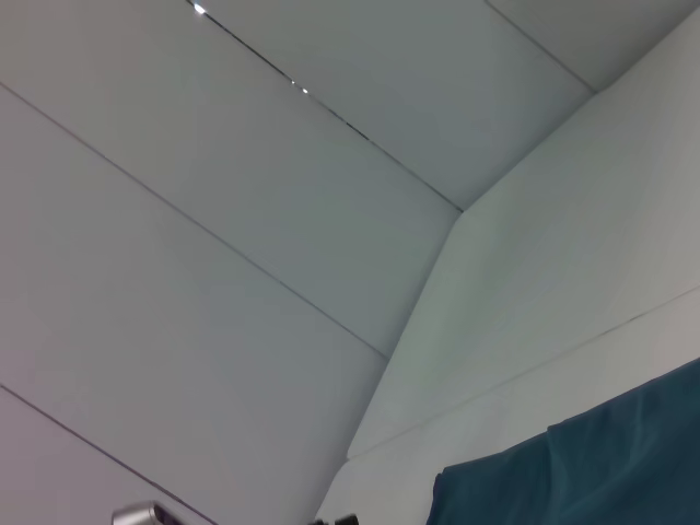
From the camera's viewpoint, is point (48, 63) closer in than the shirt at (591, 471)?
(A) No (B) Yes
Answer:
(A)
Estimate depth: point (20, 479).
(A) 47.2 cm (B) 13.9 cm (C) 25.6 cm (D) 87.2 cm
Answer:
(D)
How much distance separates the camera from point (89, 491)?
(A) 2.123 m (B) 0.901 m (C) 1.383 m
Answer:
(B)
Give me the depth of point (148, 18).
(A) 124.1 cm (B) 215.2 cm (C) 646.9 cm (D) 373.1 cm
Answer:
(A)
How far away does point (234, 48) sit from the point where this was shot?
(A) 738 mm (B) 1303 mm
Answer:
(B)
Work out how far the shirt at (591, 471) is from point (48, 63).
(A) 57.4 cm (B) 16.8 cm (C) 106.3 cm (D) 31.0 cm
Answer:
(C)
